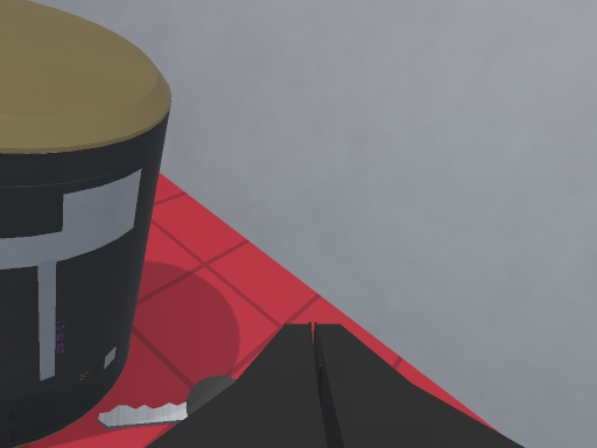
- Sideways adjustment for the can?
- Left: 50 mm
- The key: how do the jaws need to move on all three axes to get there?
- Left: 49 mm, down: 39 mm, forward: 28 mm
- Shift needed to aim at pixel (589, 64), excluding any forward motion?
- Right: 224 mm, up: 109 mm
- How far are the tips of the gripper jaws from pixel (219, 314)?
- About 89 mm
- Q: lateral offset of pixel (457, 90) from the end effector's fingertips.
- Right: 144 mm
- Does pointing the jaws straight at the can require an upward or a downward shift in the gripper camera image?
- Up
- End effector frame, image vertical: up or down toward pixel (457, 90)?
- Up
